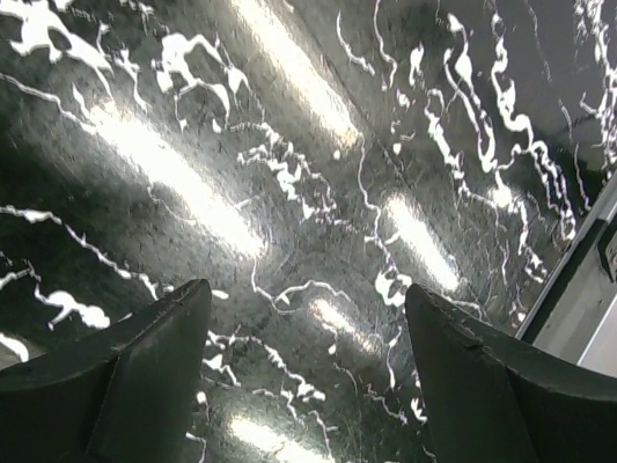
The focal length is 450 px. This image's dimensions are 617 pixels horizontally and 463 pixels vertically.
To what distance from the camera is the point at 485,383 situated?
0.265 ft

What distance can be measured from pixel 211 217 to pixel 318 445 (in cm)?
18.5

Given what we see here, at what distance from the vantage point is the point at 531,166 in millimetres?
388

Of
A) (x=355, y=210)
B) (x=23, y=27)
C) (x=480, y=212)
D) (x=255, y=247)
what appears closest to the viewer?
(x=23, y=27)

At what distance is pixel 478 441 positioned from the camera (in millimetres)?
84

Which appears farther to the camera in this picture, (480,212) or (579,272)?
(579,272)

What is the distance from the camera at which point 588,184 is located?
45.8 cm

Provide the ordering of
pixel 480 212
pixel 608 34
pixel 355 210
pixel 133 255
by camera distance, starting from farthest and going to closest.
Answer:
pixel 608 34 → pixel 480 212 → pixel 355 210 → pixel 133 255

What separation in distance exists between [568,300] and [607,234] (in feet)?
0.291

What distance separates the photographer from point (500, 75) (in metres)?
0.334

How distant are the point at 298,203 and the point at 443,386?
162mm

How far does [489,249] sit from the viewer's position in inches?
14.84

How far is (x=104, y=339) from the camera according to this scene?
0.307ft

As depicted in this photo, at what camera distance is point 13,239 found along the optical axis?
0.586 ft

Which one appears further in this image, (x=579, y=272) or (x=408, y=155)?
(x=579, y=272)

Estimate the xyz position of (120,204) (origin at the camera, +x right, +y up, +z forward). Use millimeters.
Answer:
(-83, 12, 200)

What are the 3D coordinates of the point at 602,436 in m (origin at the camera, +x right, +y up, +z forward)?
(0.032, -0.023, 0.049)

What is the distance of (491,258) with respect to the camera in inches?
15.06

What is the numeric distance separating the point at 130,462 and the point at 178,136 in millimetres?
152

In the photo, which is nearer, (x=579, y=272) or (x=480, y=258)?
(x=480, y=258)

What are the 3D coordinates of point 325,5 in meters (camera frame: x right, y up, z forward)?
(0.009, 0.118, 0.236)

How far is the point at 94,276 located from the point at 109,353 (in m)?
0.127

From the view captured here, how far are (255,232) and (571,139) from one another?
0.336m
